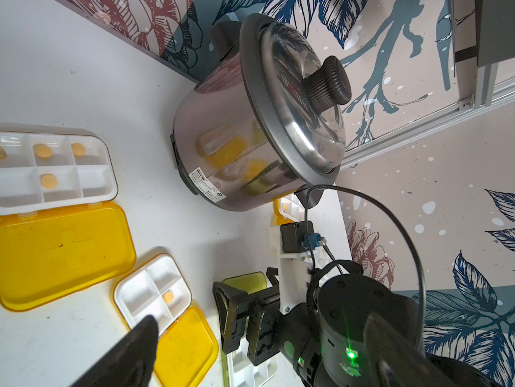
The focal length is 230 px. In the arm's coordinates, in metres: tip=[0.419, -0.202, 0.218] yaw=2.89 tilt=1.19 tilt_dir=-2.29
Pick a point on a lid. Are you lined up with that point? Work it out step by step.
Lid: at (59, 250)
Where the gripper would land if lowered vertically: (100, 327)
Error right in the image ≈ -0.051 m
Error up in the image ≈ 0.057 m
Image right, in the arm's axes = (cos(yaw), sin(yaw)) = (cos(2.89), sin(2.89)) = (-0.969, 0.249)
Image up, in the arm's axes = (-sin(yaw), cos(yaw)) = (-0.249, -0.969)
Move = error right * image right + error up * image up = -0.051 * (-0.969, 0.249) + 0.057 * (-0.249, -0.969) = (0.035, -0.068) m
Goal = tip + move = (0.419, -0.202) + (0.035, -0.068) = (0.454, -0.270) m
Length of the move = sqrt(0.035^2 + (-0.068)^2) = 0.076 m
Lined up (within 0.02 m)? 0.076 >= 0.02, so no
